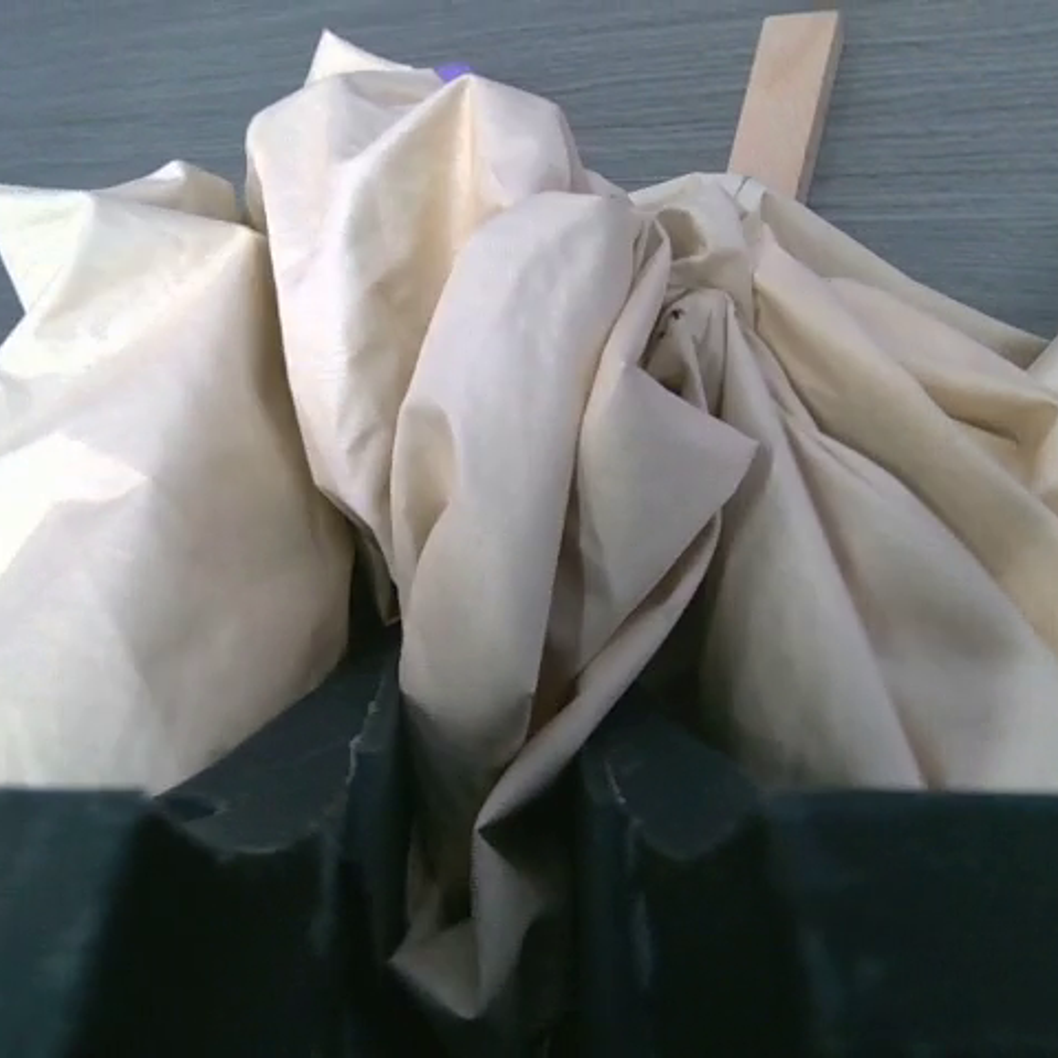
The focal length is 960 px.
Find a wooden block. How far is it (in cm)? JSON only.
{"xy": [787, 54], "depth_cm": 30.7}
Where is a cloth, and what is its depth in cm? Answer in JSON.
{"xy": [1052, 563], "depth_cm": 14.2}
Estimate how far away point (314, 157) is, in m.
0.114
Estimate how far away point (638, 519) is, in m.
0.097
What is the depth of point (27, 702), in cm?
9.4
